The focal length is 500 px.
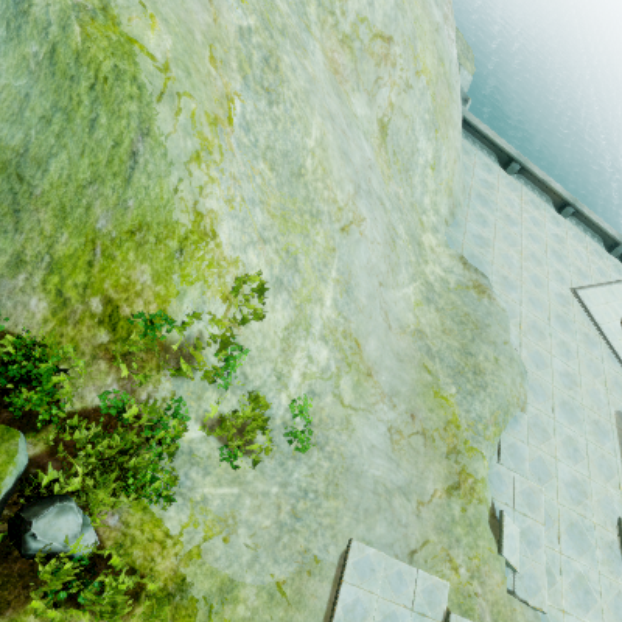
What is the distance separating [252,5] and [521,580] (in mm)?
13475

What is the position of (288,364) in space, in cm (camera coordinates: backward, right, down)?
(-1031, -42, 114)

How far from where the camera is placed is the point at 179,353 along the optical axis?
851 centimetres

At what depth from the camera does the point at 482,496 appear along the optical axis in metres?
11.4

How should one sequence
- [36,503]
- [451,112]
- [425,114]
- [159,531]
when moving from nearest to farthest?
[36,503], [159,531], [425,114], [451,112]

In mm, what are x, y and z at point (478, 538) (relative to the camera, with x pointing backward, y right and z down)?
(-10533, 3828, 5221)

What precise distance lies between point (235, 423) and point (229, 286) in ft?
8.29

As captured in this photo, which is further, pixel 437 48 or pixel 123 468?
pixel 437 48

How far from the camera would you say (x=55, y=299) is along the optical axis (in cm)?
786

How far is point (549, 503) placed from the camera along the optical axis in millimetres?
12943

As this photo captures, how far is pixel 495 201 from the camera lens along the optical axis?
2191cm

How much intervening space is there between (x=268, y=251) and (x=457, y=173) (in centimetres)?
1242

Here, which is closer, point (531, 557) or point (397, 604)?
point (397, 604)

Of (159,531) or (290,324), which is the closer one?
(159,531)

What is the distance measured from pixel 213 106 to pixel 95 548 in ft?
22.0

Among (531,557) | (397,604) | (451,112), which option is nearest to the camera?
(397,604)

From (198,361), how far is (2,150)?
398cm

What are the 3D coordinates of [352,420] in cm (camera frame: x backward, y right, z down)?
(-1085, 95, 247)

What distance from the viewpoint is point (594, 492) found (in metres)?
14.1

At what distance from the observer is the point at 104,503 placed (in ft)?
23.0

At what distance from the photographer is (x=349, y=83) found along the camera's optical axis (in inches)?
562

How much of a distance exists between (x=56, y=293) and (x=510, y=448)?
37.9 ft

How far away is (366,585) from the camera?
28.5 ft
